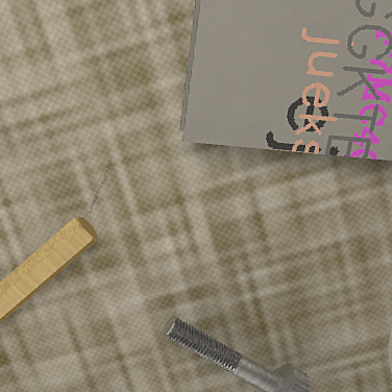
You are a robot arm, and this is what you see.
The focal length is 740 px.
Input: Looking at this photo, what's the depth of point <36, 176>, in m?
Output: 0.19 meters
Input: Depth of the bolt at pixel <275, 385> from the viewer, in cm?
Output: 20 centimeters
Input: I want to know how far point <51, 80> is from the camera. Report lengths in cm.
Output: 18 centimeters
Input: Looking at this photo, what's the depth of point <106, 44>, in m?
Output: 0.18 meters
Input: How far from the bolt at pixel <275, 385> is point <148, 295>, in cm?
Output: 4 centimeters
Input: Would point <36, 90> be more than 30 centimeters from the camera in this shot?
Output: no
